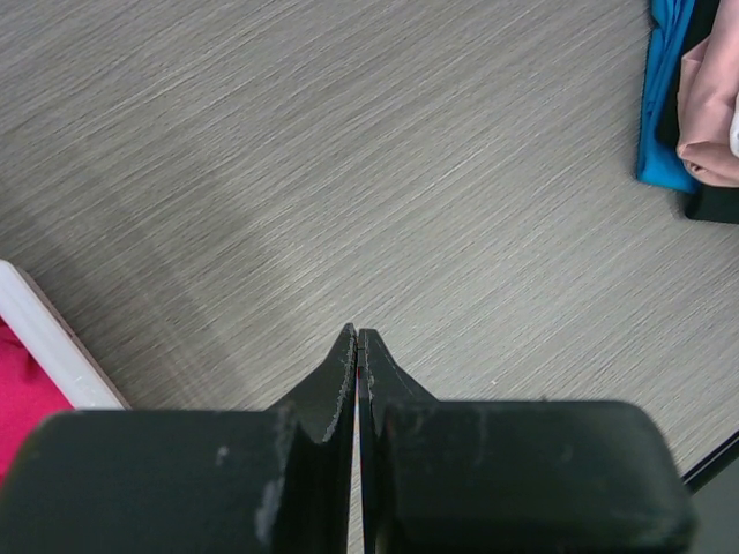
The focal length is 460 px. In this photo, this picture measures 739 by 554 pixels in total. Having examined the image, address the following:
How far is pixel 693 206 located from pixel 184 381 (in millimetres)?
427

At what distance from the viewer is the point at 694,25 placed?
0.350 metres

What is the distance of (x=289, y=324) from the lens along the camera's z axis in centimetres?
33.1

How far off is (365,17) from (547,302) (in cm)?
25.9

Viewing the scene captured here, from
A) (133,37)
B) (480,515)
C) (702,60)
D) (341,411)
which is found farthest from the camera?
(702,60)

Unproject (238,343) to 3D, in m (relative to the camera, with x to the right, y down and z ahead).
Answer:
(-0.095, 0.046, 0.325)

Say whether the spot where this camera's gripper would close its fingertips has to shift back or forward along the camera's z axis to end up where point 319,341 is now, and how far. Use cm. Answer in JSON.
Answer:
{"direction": "forward", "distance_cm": 18.5}

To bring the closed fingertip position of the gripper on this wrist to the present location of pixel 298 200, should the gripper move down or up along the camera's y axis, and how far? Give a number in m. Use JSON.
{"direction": "up", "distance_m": 0.076}

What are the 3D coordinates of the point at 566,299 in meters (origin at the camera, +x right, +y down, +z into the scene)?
(0.159, 0.016, 0.367)

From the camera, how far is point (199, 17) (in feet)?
1.024

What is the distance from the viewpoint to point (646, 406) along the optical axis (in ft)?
1.257

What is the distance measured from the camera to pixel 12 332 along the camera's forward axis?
0.230 meters

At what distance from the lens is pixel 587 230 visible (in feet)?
1.206

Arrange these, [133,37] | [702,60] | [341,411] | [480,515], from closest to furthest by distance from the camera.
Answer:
[480,515] → [341,411] → [133,37] → [702,60]

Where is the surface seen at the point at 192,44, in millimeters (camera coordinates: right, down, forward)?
(-124, -163, 312)

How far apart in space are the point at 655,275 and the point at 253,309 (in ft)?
1.083

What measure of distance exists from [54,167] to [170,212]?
7.9 cm

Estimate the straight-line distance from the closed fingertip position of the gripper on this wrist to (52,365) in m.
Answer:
0.158

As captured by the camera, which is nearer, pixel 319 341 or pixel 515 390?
pixel 319 341

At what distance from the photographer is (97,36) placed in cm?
30.2

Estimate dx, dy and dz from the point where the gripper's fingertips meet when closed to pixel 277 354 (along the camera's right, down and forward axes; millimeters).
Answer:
(-64, 37, 181)

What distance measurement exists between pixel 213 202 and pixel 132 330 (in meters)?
0.105

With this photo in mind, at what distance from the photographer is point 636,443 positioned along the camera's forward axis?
0.033 meters

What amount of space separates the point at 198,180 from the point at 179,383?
144mm

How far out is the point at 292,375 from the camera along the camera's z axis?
332mm

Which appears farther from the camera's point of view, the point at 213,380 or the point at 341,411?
the point at 213,380
